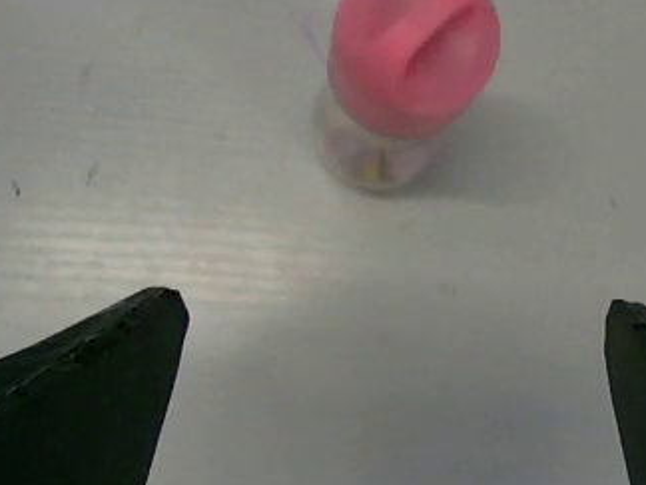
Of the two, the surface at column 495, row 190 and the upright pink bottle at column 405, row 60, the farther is the surface at column 495, row 190.
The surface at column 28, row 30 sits 30.9 centimeters from the camera.
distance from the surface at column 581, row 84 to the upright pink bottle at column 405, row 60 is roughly 16.1 centimeters
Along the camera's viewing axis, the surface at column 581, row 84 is 31.2 centimeters out.
